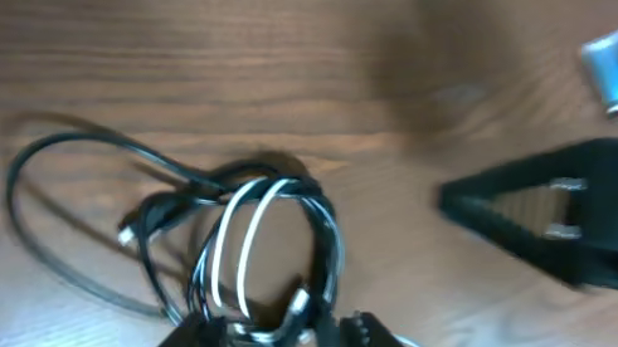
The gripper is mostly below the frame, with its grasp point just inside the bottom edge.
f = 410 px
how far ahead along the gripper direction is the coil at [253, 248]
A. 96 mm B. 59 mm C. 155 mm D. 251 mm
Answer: C.
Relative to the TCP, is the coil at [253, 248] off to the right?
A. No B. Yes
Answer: A.
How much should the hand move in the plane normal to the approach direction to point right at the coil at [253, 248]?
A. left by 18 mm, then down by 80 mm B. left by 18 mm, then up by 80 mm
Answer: A.
